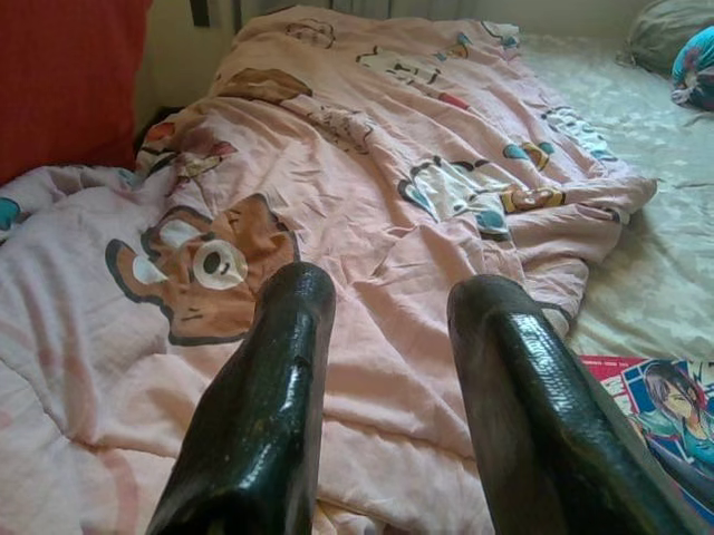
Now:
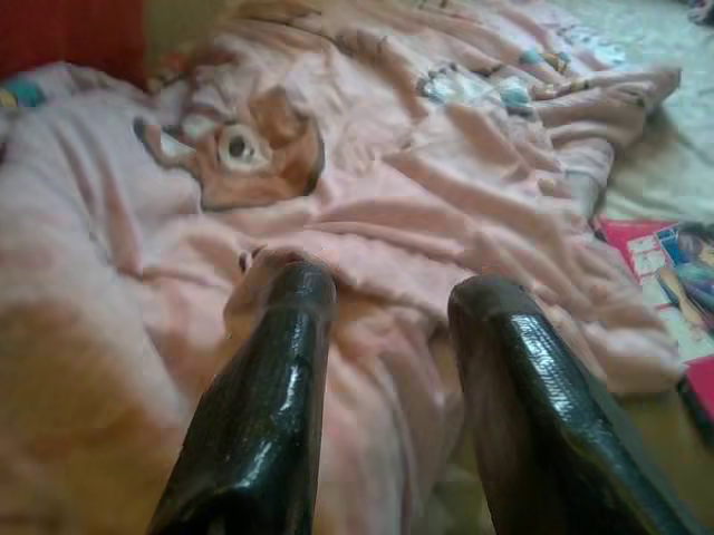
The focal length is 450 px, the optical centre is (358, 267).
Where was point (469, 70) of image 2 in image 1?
[452, 163]
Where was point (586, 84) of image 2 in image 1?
[563, 197]
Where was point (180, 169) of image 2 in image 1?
[149, 303]
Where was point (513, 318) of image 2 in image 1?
on the gripper
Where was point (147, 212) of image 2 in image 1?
[110, 362]
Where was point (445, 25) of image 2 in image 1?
[433, 108]
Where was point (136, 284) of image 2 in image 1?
[88, 462]
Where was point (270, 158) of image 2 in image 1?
[244, 276]
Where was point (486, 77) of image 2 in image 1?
[470, 171]
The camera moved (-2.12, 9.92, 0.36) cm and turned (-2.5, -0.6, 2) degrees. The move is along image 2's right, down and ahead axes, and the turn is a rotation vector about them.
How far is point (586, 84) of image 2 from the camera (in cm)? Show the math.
Same point in image 1: (563, 197)
Lens distortion: small
Without the rotation = (563, 197) rotated by (2.5, 0.6, -2) degrees = (567, 169)
Parallax in y = 169 - 84 = 85 px
Pixels from centre = 169 - 267 = -98 px
Depth = (focal length * move down - pixels from centre * move ahead) / parallax = (450 * 9.92 - (-98) * 0.36) / 85 = (4464 - (-35.28)) / 85 = 4499.28 / 85 = 52.9 cm
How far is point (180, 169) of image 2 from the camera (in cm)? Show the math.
Same point in image 1: (149, 303)
Lens distortion: small
Without the rotation = (149, 303) rotated by (2.5, 0.6, -2) degrees = (156, 290)
Parallax in y = 290 - 169 = 121 px
Pixels from centre = 290 - 267 = 23 px
Depth = (focal length * move down - pixels from centre * move ahead) / parallax = (450 * 9.92 - 23 * 0.36) / 121 = (4464 - 8.28) / 121 = 4455.72 / 121 = 36.8 cm
